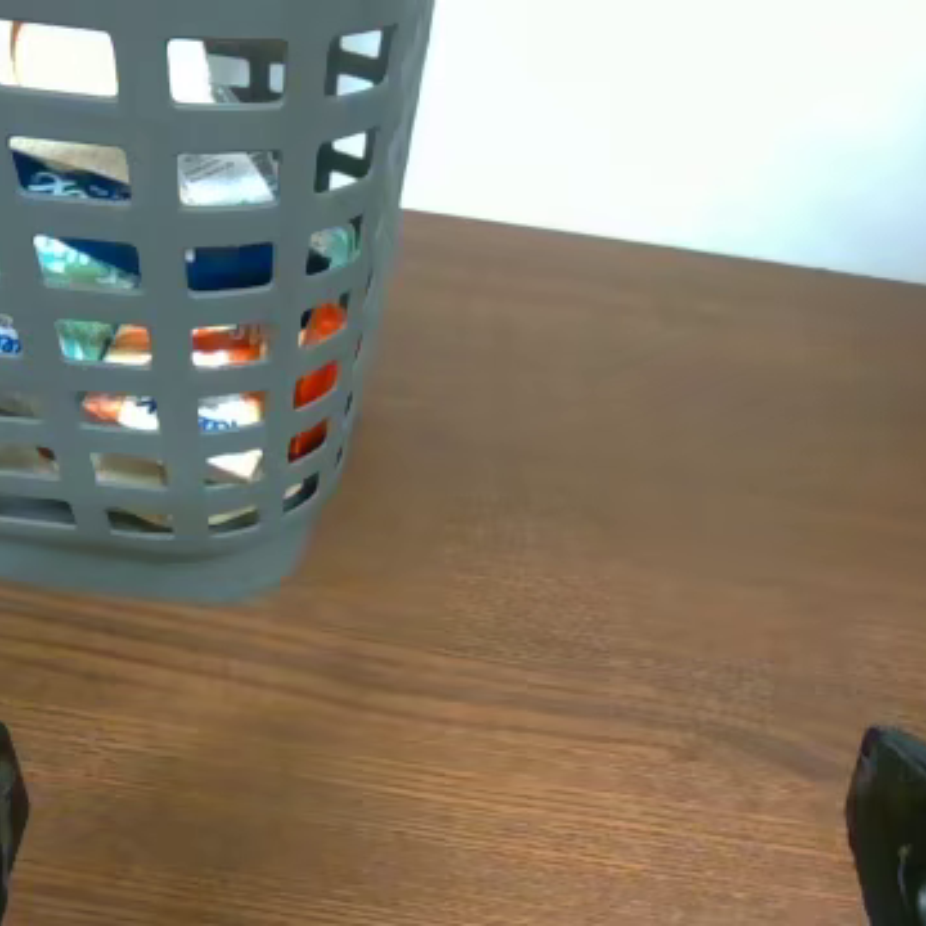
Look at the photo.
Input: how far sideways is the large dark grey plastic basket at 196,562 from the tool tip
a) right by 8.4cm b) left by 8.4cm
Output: b) left by 8.4cm
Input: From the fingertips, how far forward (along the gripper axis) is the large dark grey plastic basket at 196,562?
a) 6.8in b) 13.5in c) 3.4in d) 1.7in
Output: a) 6.8in
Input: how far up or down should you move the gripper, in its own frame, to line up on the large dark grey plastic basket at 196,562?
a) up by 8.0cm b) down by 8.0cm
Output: b) down by 8.0cm
